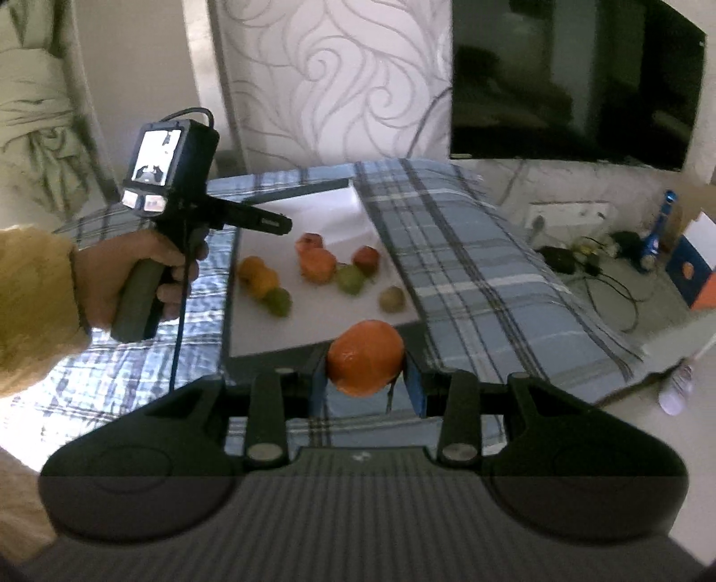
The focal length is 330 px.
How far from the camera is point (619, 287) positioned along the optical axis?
2.728ft

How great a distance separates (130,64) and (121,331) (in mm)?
630

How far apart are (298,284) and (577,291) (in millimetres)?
854

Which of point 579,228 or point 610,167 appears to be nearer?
point 610,167

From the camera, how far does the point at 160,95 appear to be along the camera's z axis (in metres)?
0.53

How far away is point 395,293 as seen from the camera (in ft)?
1.06

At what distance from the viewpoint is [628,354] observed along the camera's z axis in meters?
0.26

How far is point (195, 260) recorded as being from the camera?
258mm

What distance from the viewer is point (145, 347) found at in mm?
311

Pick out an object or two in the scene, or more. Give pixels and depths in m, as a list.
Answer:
- small brown fruit (393,299): 0.320 m
- plaid cloth (470,278): 0.367 m

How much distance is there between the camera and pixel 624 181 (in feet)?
2.69

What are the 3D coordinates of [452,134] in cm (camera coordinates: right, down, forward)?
(18.8, -29.5, 63.7)

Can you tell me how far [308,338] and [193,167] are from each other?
0.18 meters

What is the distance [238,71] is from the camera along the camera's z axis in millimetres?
571

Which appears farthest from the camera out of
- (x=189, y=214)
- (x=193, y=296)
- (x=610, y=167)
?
(x=610, y=167)

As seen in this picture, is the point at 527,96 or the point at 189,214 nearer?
the point at 189,214

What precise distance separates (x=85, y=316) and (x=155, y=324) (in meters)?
0.06

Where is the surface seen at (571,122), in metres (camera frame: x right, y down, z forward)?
(0.497, -0.365, 0.619)
